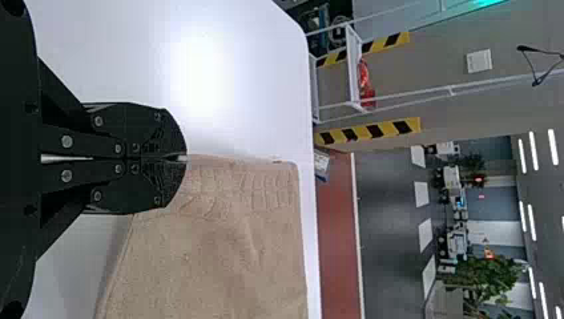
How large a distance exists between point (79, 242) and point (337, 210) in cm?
258.6

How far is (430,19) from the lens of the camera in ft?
6.22

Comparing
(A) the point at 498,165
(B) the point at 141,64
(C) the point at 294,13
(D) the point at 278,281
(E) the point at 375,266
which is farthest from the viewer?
(A) the point at 498,165

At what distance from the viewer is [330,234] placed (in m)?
2.51

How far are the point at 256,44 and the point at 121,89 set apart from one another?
24.1 centimetres

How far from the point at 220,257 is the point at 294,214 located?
0.507ft

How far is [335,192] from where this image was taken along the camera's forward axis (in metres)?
2.69

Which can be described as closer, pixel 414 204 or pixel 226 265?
pixel 226 265

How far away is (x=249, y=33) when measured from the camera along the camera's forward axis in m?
0.44

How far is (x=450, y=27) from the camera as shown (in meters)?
1.84

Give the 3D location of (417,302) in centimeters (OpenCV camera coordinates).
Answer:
(244.1, 261.5, 517.0)

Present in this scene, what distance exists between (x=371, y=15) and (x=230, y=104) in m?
1.80

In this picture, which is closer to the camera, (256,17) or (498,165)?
(256,17)

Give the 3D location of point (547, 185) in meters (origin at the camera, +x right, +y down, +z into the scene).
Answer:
(7.020, 0.721, 7.550)

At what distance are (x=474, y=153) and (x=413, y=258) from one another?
32.889ft

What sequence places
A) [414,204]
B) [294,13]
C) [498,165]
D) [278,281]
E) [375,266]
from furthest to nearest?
[498,165]
[414,204]
[375,266]
[294,13]
[278,281]

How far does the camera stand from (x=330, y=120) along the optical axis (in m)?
2.23

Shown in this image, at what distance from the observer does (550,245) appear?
26.272ft

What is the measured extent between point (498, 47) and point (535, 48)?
17.0 centimetres

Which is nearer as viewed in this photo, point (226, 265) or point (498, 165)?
point (226, 265)

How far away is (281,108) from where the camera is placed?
1.616ft

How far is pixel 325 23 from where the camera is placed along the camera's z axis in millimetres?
2362

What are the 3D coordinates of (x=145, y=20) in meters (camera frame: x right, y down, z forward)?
(-0.144, -0.145, 0.301)
